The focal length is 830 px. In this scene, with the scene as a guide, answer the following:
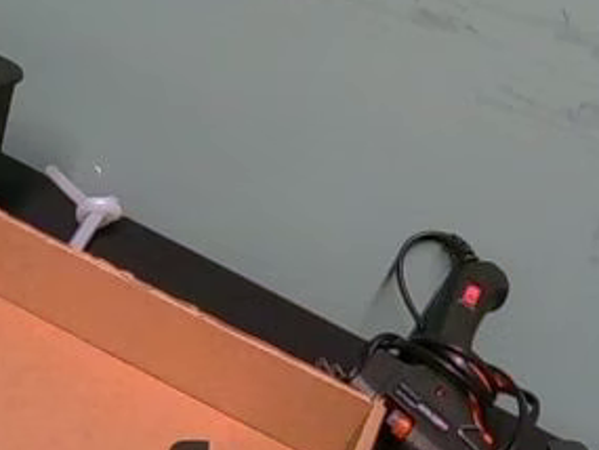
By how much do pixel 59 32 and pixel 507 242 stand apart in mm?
259

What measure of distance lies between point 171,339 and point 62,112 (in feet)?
0.583

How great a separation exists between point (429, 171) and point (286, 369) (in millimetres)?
126

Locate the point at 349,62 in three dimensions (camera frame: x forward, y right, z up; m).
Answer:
(0.396, 0.025, 0.078)

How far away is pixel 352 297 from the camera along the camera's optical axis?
44.0cm

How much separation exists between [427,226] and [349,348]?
0.244 feet

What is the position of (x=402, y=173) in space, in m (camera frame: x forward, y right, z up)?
(0.405, 0.051, 0.025)

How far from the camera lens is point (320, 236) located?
43.4cm

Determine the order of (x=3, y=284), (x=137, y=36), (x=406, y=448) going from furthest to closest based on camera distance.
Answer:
(x=137, y=36)
(x=3, y=284)
(x=406, y=448)

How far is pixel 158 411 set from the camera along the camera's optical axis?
1.124 ft

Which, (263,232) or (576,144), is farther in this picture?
(263,232)

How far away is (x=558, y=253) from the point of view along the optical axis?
0.390m

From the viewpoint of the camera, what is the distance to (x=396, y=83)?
1.283 ft

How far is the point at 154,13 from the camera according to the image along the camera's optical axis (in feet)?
1.392

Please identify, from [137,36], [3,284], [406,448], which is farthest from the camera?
[137,36]

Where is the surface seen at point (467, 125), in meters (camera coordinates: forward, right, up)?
(0.385, 0.079, 0.047)

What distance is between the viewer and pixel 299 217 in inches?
17.11

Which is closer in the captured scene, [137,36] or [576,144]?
[576,144]

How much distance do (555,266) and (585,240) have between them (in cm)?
1.9

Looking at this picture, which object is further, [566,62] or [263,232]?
[263,232]

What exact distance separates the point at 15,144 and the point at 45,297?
0.506 ft

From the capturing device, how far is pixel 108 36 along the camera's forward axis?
438mm

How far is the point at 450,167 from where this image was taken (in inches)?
15.57
